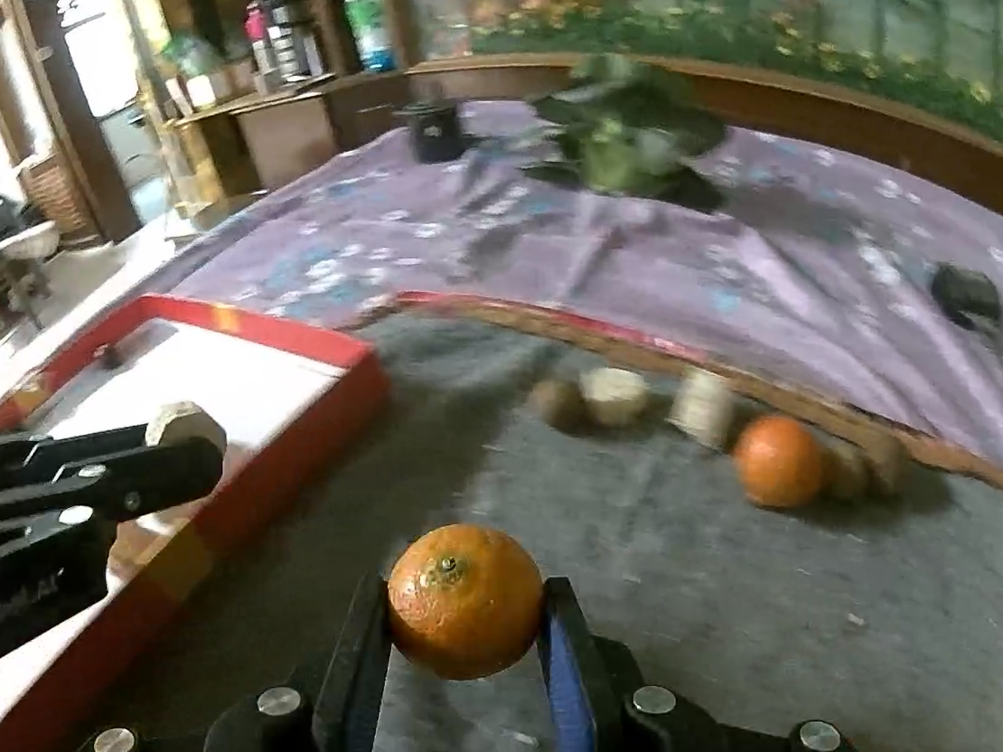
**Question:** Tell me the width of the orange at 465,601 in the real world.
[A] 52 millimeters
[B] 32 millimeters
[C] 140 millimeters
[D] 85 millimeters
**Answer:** B

